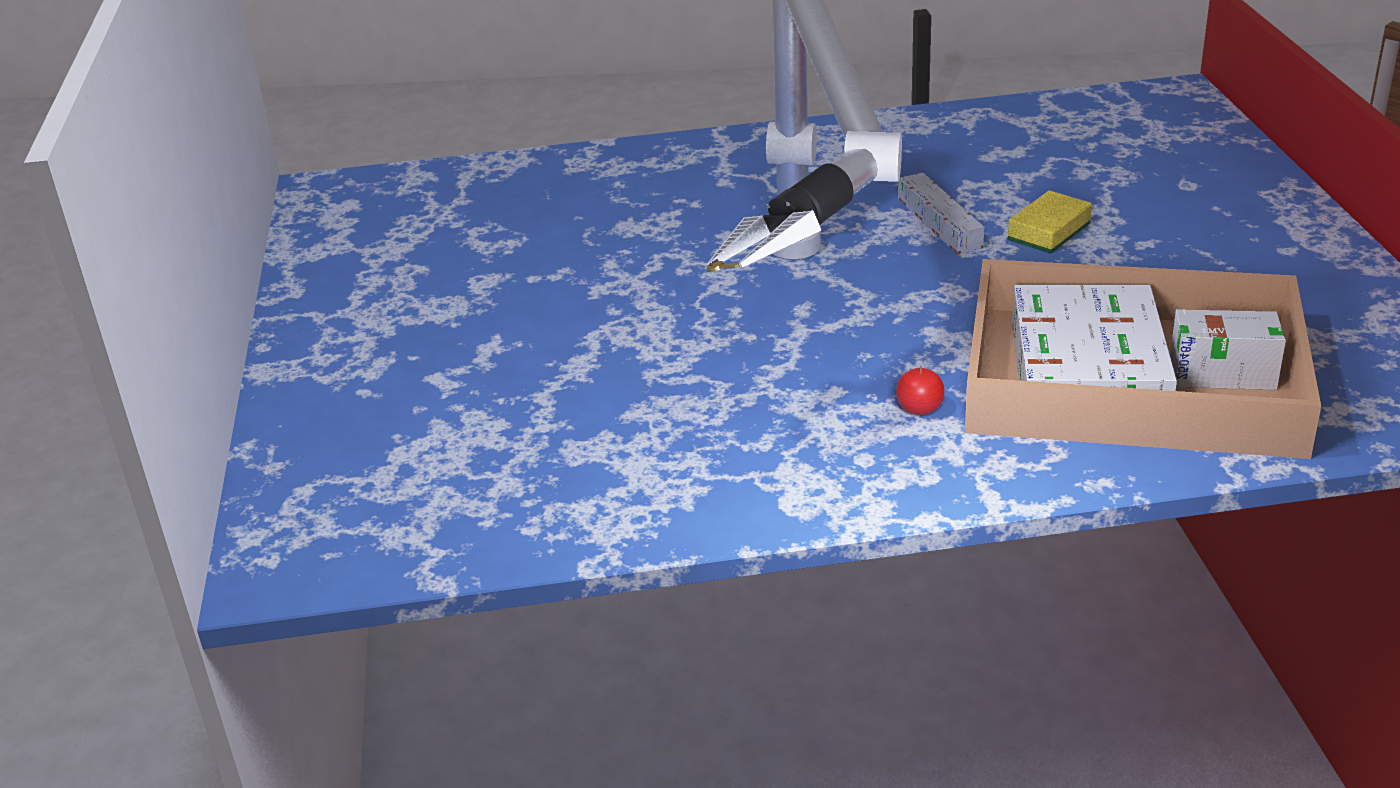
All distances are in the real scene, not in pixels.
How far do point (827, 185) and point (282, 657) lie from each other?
992 mm

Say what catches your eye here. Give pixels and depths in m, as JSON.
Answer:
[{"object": "box", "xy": [1091, 336], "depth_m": 1.986}]

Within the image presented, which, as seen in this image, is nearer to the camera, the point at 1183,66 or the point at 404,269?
the point at 404,269

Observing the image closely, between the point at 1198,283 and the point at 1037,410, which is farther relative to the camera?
the point at 1198,283

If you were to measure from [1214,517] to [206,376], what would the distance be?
6.244 ft

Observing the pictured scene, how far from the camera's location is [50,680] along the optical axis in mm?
2968

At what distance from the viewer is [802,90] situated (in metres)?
2.195

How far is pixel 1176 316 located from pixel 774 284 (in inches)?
22.11

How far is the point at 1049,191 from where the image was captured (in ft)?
7.801

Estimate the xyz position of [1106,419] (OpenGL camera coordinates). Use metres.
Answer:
(0.482, -0.030, -1.887)

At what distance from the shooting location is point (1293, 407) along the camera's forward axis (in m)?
1.826

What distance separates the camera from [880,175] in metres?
1.899

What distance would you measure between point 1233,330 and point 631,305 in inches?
31.63

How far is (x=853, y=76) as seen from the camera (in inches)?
77.52

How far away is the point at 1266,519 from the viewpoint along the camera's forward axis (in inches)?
108.61

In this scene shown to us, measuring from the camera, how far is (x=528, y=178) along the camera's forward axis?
2.590 metres

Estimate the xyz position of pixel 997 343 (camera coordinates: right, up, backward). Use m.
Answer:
(0.392, 0.067, -2.097)

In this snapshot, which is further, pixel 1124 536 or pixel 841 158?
pixel 1124 536
